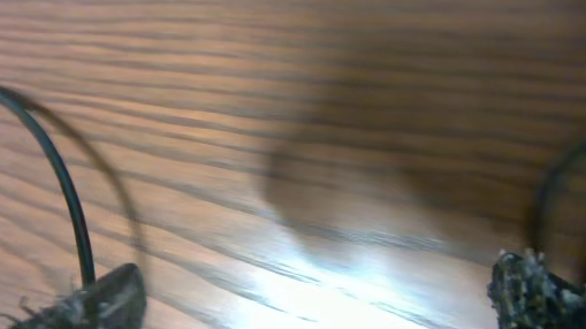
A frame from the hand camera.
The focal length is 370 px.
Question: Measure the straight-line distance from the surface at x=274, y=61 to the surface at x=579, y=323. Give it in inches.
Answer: About 4.4 inches apart.

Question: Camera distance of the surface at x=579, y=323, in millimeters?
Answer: Somewhere near 67 millimeters.

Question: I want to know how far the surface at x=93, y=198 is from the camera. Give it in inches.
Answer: Around 6.5 inches.

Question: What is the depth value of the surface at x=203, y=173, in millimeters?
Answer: Somewhere near 146 millimeters.

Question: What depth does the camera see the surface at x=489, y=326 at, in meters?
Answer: It's about 0.113 meters away.

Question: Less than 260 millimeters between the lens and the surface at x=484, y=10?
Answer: yes

